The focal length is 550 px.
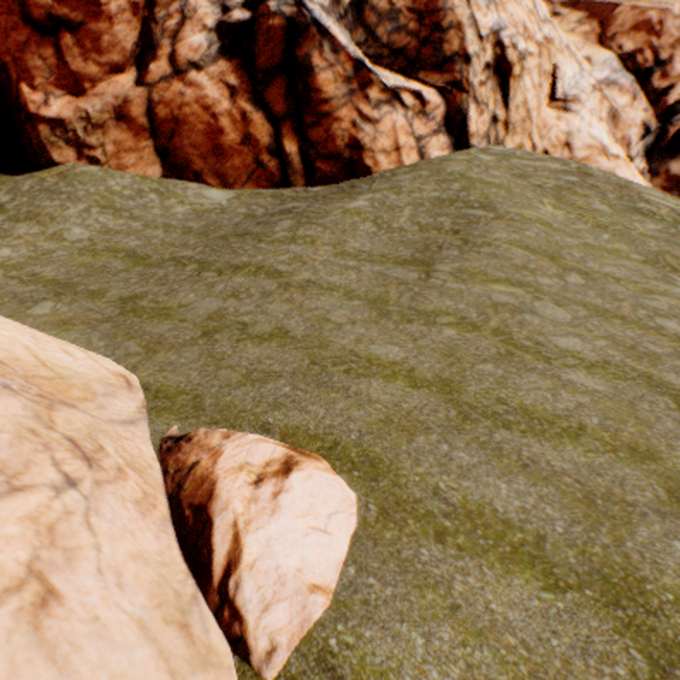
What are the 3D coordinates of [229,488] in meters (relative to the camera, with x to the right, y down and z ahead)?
(-1.46, 1.92, 6.98)

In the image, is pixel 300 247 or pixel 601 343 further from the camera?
pixel 300 247

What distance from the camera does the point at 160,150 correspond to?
26.4m

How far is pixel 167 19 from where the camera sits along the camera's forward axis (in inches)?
1030

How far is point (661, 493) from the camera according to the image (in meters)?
8.55

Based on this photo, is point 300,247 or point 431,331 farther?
point 300,247

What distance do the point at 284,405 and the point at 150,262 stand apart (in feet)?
35.0

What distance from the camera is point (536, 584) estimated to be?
22.2ft

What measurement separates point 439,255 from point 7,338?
12651mm

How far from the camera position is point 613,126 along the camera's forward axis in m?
43.4

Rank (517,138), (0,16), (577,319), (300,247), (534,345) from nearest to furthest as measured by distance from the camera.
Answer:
(534,345), (577,319), (300,247), (0,16), (517,138)

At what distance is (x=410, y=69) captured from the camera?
29396mm

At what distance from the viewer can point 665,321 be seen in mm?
15204

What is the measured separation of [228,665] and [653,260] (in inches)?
757

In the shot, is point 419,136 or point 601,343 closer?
point 601,343

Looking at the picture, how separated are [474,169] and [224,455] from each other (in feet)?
72.6

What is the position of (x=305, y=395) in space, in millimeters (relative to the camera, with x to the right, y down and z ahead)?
(-683, 1011, 10047)

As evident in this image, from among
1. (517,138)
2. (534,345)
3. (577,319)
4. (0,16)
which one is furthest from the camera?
(517,138)

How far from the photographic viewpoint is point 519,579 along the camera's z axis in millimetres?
6787

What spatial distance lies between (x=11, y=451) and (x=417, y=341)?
28.0 ft

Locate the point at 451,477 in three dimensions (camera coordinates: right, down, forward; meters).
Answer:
(1.55, 1.99, 8.25)

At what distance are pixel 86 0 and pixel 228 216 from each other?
14249 mm

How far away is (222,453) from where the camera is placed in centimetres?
780
